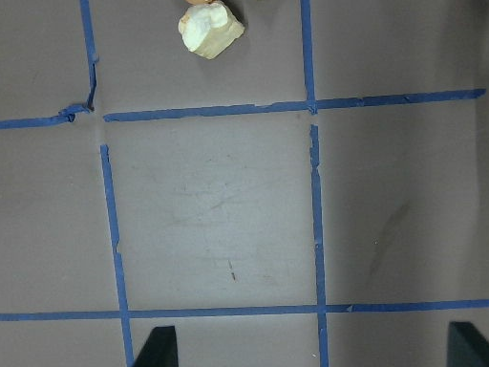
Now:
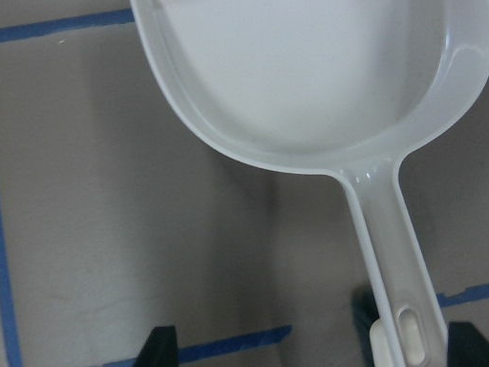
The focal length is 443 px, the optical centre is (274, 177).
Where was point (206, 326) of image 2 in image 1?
[431, 82]
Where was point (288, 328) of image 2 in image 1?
[484, 90]
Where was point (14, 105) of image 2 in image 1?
out of view
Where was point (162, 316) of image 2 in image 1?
[403, 72]
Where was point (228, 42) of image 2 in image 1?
out of view
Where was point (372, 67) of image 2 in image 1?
out of view
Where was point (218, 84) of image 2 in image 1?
out of view
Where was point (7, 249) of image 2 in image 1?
[311, 17]
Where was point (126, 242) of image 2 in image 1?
[387, 20]
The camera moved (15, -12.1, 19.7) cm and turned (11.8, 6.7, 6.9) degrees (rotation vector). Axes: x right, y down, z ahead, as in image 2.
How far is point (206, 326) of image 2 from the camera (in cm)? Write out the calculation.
Match in image 1: (431, 82)
Lens distortion: small
Corrected for the turn = (431, 82) rotated by (-11.8, -6.7, -6.9) degrees = (365, 162)
Disparity in y = 162 − 326 = -164 px
Pixels from centre = 162 − 177 = -15 px
Depth = (focal length × move down − pixels from centre × move ahead) / disparity = (443 × (-12.1) − (-15) × 19.7) / (-164) = (-5360.3 − (-295.5)) / (-164) = -5064.8 / (-164) = 30.9 cm
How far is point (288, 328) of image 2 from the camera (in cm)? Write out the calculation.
Match in image 1: (484, 90)
Lens distortion: small
Corrected for the turn = (484, 90) rotated by (-11.8, -6.7, -6.9) degrees = (414, 164)
Disparity in y = 164 − 328 = -164 px
Pixels from centre = 164 − 177 = -13 px
Depth = (focal length × move down − pixels from centre × move ahead) / disparity = (443 × (-12.1) − (-13) × 19.7) / (-164) = (-5360.3 − (-256.1)) / (-164) = -5104.2 / (-164) = 31.1 cm
